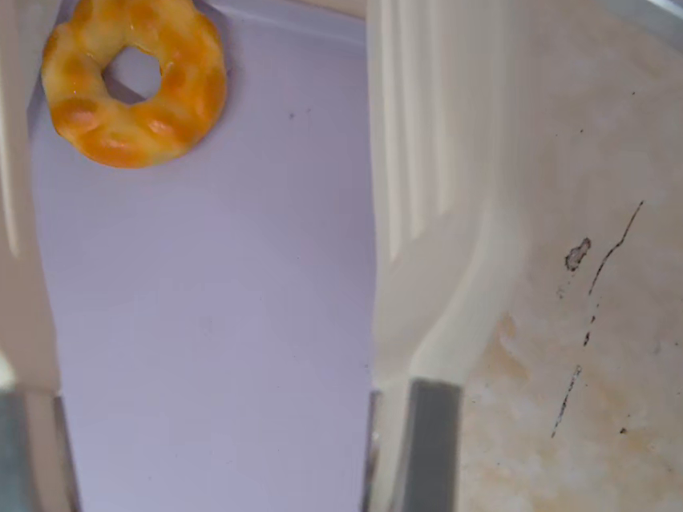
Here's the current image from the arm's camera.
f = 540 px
Looking at this photo, would you say the lilac tray at (208, 354) is nearer to the camera than the spot at (680, 105)? Answer in JSON. Answer: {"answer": true}
The spot at (147, 170) — depth (m)? Answer in JSON. Answer: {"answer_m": 0.305}
What's the range from the camera to the spot at (202, 227) (m)? Answer in JSON. Answer: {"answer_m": 0.304}
Which is closer: the spot at (603, 356), the spot at (288, 368)? Answer in JSON. Answer: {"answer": "spot at (288, 368)"}
depth from camera for the spot at (604, 356)
In m, please. Answer in JSON. Answer: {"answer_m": 0.343}
